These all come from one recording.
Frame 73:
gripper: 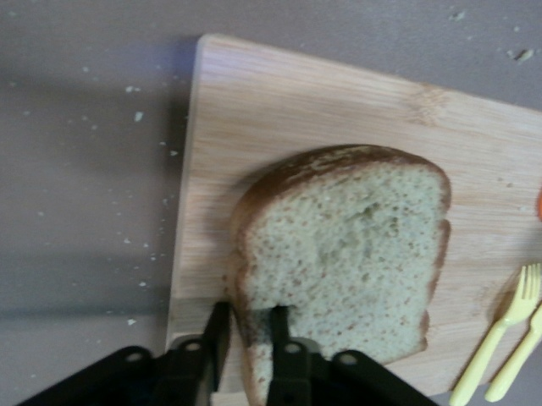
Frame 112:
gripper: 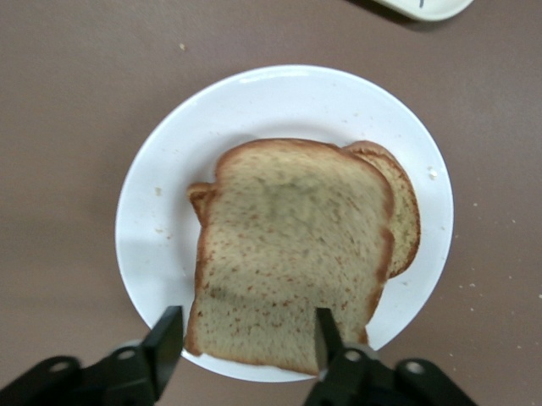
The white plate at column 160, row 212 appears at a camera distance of 207mm.
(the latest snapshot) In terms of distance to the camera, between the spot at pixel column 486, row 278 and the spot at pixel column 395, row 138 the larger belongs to the spot at pixel column 486, row 278.
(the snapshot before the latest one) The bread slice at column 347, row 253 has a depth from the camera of 146mm.
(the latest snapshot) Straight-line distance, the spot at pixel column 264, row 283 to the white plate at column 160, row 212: 79mm.
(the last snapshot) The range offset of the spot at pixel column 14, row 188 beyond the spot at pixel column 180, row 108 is 30mm.
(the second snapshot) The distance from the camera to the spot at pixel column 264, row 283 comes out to 190mm.
